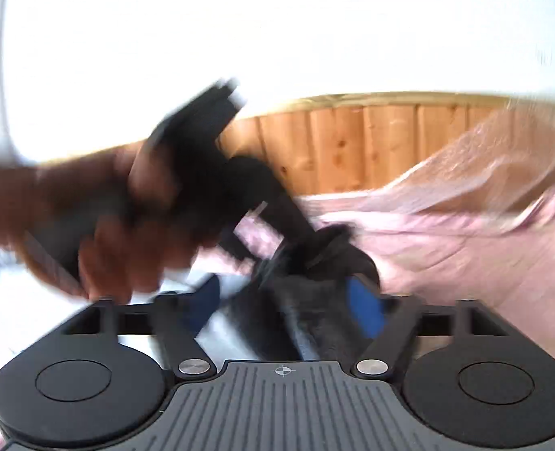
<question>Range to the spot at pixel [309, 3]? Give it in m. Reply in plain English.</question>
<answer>I'd estimate 0.438 meters.</answer>
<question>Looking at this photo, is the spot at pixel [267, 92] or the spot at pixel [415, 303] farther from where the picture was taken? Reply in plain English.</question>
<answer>The spot at pixel [267, 92] is further away.</answer>
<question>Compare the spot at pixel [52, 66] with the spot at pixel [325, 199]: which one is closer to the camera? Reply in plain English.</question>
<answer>It looks like the spot at pixel [325, 199] is nearer.</answer>
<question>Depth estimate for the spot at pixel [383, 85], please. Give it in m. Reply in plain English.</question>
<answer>It's about 0.469 meters away.</answer>
